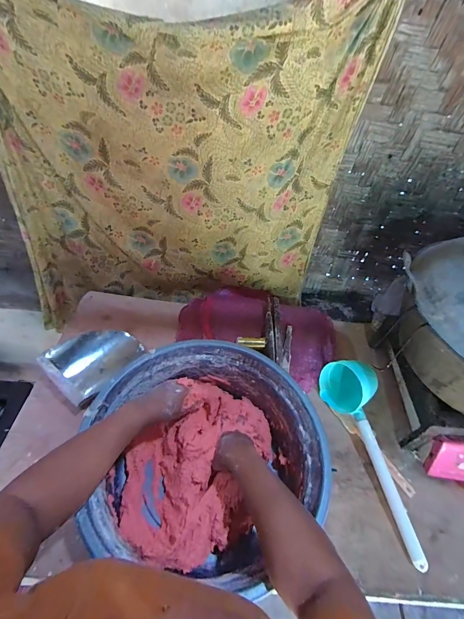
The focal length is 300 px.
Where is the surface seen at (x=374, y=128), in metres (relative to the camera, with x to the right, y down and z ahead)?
(0.342, -0.435, 0.730)

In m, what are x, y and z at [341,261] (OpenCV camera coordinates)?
(0.380, -0.166, 1.055)

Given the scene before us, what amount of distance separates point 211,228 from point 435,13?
0.607 meters

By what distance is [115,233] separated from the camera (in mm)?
838

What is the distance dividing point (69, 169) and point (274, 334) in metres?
0.639

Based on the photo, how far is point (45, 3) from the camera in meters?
0.496

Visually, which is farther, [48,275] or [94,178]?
[48,275]

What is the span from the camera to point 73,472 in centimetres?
39.9

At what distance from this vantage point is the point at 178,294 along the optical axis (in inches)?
41.12

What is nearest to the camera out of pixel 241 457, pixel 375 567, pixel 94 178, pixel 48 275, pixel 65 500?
pixel 65 500

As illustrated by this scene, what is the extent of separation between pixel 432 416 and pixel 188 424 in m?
0.512

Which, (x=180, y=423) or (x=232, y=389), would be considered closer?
(x=180, y=423)

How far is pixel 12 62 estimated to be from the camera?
0.568 m

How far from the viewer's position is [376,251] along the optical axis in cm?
100.6

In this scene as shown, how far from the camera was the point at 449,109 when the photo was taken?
691mm

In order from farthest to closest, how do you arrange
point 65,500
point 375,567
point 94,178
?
point 94,178
point 375,567
point 65,500

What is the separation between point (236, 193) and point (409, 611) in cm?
165.9

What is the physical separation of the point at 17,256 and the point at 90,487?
96.9 centimetres

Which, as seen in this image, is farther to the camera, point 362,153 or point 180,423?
point 362,153

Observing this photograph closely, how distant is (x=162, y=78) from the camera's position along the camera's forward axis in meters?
0.576

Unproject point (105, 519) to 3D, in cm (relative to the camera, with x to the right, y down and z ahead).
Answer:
(-19.6, 32.4, 47.0)

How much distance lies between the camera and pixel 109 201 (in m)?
0.772

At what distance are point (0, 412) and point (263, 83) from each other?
1.313 m
